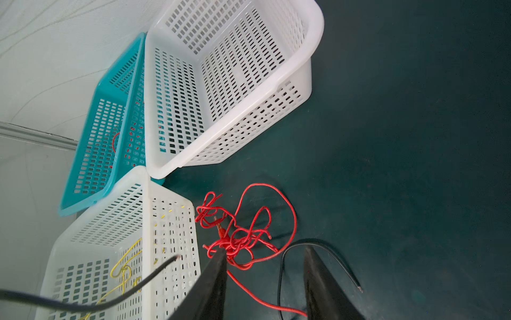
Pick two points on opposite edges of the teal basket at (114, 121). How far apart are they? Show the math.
True size ≈ 29.7 cm
Edges: (97, 201), (143, 46)
Size in the image = sqrt((143 - 97)^2 + (201 - 46)^2) = 162 px
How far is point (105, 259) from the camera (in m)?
0.403
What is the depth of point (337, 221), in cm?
19.8
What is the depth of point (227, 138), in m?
0.235
